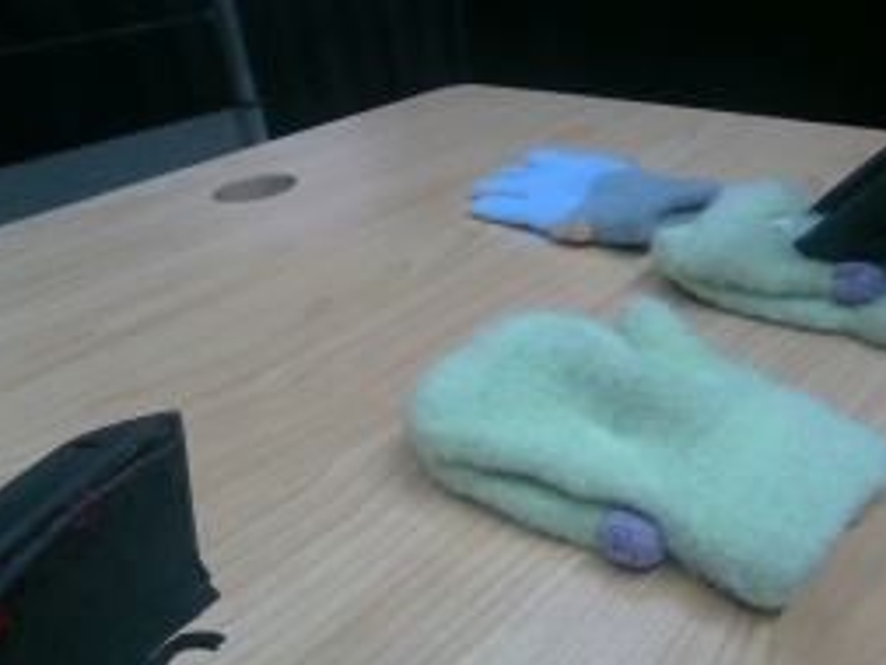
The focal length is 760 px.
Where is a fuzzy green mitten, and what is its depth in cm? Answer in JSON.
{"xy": [597, 428], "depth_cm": 19.1}
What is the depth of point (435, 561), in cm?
18.3
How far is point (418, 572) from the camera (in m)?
0.181
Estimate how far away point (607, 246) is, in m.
0.327
